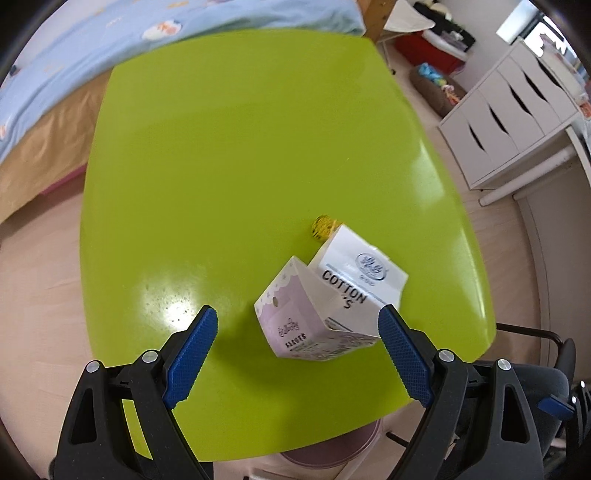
Operator: Along the viewing direction, how far away is the surface at <436, 219>?
Options: 218 mm | 141 mm | 60 mm | 92 mm
Robot: 218 mm
Operator: Could you work out the distance between the surface at <242, 110> and the surface at <436, 219>?
Options: 473 mm | 244 mm | 65 mm | 126 mm
Robot: 244 mm
Operator: Which one is closer up, the surface at <308, 315> or the surface at <469, 284>?
Options: the surface at <469, 284> | the surface at <308, 315>
Robot: the surface at <308, 315>
Operator: What is the distance between the camera and the surface at <242, 110>?
Options: 208 mm | 344 mm
Robot: 208 mm
Operator: What's the as-the-crow-flies distance from the surface at <388, 292> to the surface at <469, 284>?
Options: 69 mm | 150 mm
Robot: 150 mm
